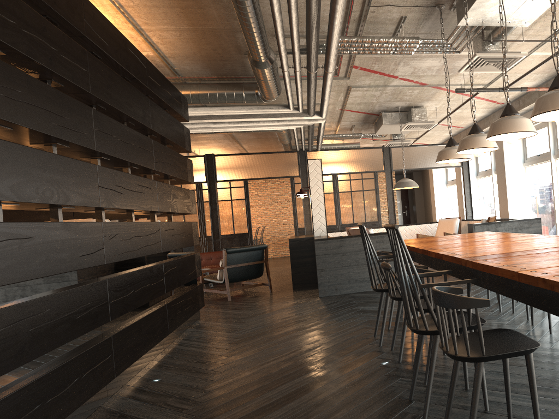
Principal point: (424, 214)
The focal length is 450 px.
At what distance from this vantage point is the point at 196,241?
5581 mm

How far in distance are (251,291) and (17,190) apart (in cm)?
562

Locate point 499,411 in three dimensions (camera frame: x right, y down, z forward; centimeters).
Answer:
(40, 104, 239)

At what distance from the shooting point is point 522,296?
2.01 meters

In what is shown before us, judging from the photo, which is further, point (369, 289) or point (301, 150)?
point (301, 150)

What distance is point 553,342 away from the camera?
346cm

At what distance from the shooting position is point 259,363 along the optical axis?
3587 mm

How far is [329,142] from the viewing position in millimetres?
11814

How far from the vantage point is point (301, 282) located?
7485 millimetres

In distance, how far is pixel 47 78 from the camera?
271cm

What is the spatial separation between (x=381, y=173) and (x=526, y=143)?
7.14 m

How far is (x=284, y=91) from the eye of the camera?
6946 millimetres

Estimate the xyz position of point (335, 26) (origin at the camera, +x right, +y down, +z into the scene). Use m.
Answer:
(-0.75, -1.58, 3.82)

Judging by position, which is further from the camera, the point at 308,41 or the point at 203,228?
the point at 203,228

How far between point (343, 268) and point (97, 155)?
3.67 metres

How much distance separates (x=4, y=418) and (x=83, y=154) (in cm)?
185

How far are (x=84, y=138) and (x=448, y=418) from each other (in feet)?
9.30

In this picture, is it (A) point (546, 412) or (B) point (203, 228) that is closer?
(A) point (546, 412)

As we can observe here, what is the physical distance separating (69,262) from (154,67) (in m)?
2.61

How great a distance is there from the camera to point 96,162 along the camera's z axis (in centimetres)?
335

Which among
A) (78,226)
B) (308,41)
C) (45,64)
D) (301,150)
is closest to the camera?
(45,64)

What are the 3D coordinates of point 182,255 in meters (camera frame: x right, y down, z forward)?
(-2.71, 0.47, 5.11)

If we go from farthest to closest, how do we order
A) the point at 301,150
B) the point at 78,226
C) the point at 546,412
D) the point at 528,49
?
the point at 301,150 > the point at 528,49 > the point at 78,226 > the point at 546,412
